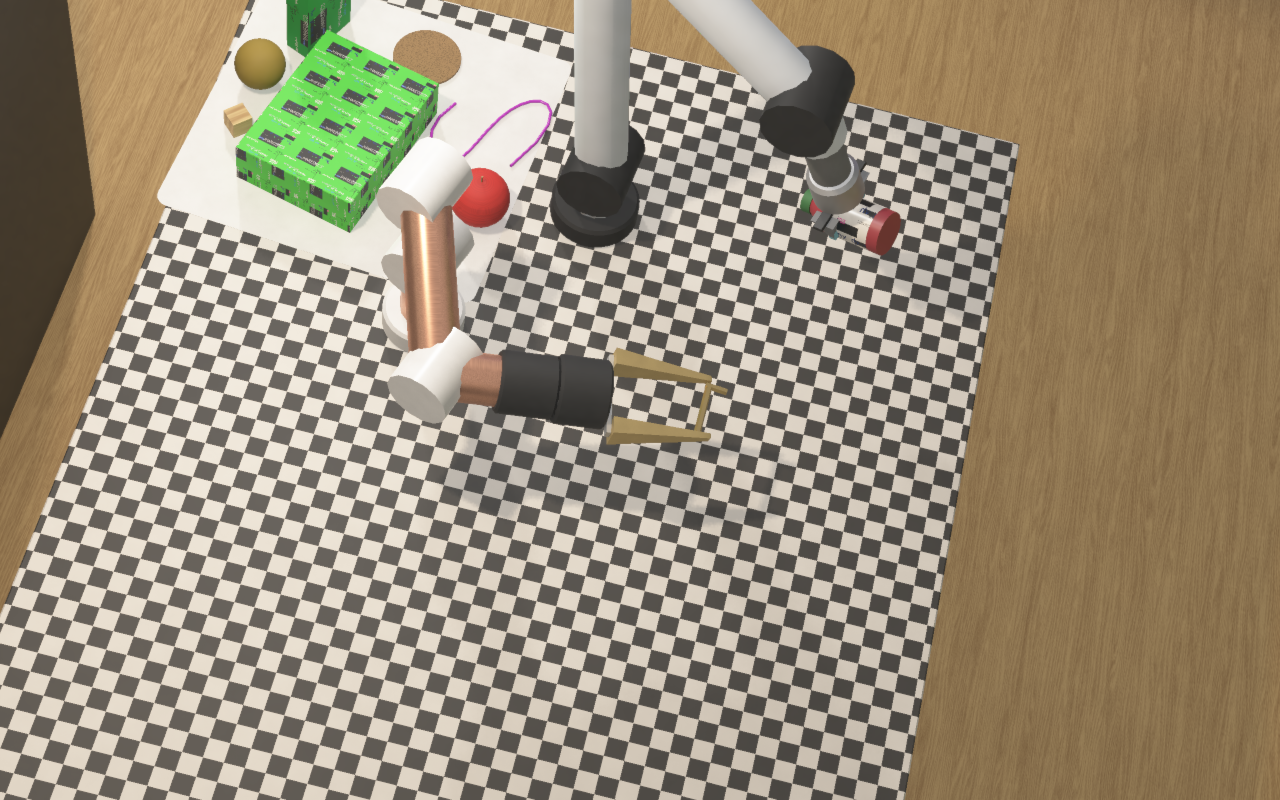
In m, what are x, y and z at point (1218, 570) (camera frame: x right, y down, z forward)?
(0.916, 0.270, 3.880)

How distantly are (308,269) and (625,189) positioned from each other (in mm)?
411

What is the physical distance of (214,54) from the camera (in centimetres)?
417.4

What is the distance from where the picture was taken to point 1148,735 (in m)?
3.718

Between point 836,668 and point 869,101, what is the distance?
5.402ft

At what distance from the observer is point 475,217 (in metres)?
3.093

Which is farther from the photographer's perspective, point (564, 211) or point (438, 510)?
point (564, 211)

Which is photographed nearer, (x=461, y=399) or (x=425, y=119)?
(x=461, y=399)

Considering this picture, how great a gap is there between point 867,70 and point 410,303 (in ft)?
5.706

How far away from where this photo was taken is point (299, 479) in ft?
9.592

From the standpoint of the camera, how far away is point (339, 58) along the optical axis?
3.171m

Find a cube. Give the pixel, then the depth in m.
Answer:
(237, 120), 3.148 m

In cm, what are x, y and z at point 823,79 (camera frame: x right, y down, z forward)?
(20.6, -36.0, 275.2)

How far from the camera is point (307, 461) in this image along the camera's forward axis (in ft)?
9.637

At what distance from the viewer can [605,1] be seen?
278.0 cm

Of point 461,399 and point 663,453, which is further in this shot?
point 663,453

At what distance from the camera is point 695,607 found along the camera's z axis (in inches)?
114.05
